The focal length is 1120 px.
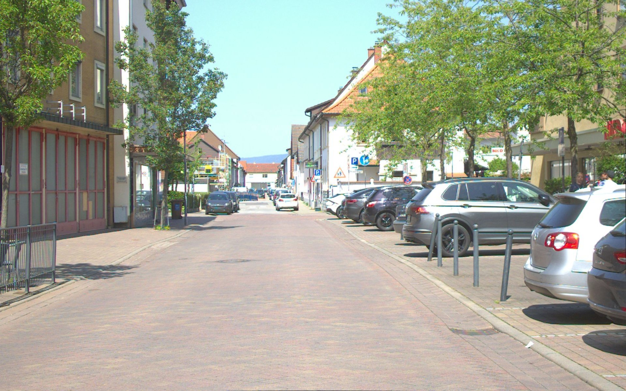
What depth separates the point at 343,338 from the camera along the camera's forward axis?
1159cm

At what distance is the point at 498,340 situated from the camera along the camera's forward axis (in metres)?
11.7

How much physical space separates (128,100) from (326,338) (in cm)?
3201

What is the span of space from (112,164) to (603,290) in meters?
34.0

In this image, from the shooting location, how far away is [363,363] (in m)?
9.92

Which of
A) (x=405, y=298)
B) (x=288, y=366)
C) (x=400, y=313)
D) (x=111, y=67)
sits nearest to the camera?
(x=288, y=366)

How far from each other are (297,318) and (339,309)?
125cm

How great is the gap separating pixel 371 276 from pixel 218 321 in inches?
265

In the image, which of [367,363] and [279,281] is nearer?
[367,363]

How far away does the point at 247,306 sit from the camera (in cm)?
1461

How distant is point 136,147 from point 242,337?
3355 cm

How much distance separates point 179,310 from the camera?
14.4m

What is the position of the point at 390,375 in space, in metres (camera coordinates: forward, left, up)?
(9.20, -0.66, -1.51)

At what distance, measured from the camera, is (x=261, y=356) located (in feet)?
33.5

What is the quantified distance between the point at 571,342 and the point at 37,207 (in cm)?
2500

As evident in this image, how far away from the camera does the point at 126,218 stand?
145 ft

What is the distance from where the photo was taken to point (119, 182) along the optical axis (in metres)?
43.1

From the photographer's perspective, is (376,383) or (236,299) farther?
(236,299)

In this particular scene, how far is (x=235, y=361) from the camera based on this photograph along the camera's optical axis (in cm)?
1001

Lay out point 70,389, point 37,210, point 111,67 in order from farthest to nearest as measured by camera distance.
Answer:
point 111,67, point 37,210, point 70,389

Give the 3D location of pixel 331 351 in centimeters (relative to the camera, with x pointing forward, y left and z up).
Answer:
(1059, -19, -151)

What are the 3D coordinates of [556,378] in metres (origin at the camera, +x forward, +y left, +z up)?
(9.29, -2.04, -1.54)

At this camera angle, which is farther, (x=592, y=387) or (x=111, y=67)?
(x=111, y=67)
